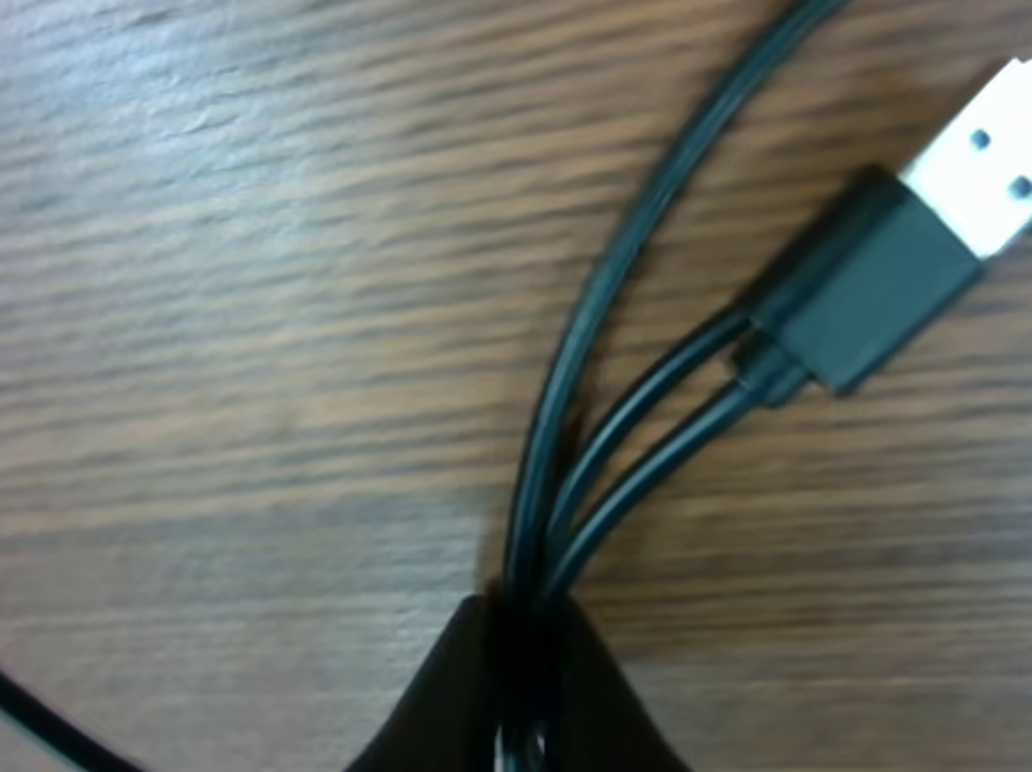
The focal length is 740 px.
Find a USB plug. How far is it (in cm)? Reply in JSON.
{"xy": [898, 247], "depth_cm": 7.2}
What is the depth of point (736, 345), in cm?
8.2
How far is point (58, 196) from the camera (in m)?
0.087
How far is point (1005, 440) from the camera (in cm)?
7.9
